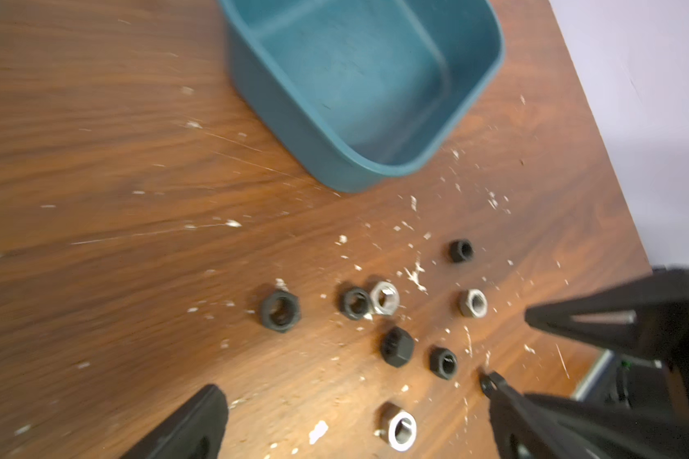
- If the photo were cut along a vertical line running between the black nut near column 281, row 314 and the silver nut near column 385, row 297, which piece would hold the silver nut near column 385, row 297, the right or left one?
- Right.
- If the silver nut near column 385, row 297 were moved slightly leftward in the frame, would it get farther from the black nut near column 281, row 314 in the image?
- No.
